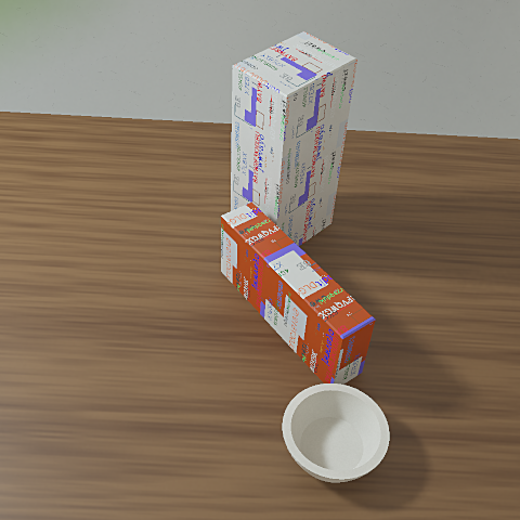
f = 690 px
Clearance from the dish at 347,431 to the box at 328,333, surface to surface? ~6mm.
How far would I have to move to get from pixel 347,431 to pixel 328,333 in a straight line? ~54mm.
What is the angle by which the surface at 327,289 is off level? ~0 deg.
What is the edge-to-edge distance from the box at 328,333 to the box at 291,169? ~7mm.
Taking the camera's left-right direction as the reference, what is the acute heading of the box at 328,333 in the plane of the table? ~54 deg.
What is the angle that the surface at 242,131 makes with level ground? ~90 deg.
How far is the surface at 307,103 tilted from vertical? ~0 deg.
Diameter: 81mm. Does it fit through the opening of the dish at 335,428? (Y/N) N.
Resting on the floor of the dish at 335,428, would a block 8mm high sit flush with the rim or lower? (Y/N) Y.
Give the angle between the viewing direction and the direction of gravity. ~44 deg.
